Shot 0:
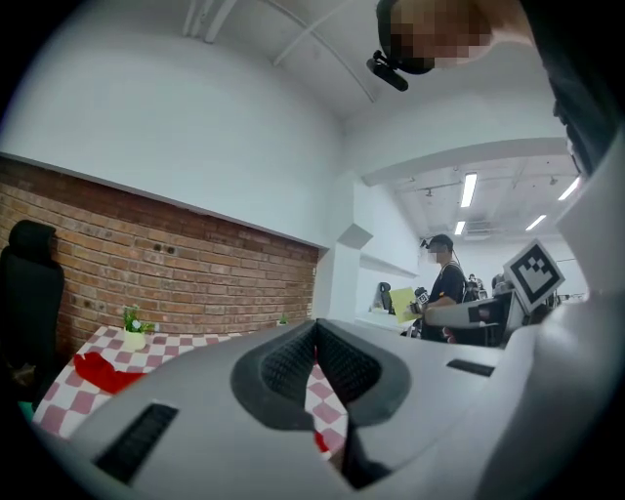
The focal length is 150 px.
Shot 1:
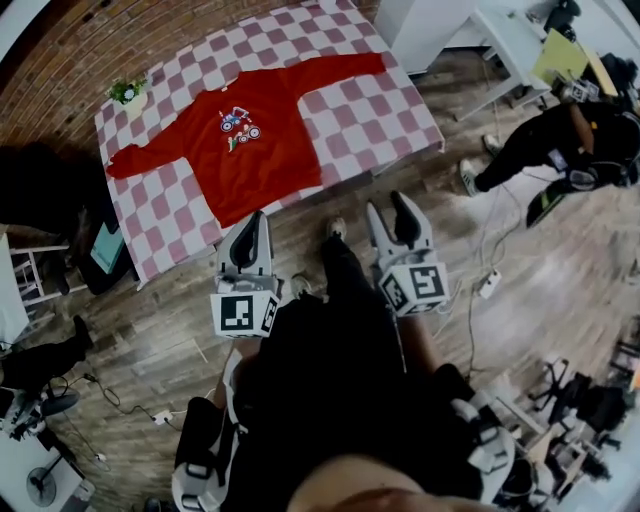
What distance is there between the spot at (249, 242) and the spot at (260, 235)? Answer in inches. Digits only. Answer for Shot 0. 3.5
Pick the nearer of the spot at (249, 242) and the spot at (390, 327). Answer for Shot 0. spot at (249, 242)
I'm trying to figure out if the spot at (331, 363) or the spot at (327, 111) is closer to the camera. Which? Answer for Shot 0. spot at (331, 363)
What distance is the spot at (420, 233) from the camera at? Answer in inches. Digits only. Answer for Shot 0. 187.2
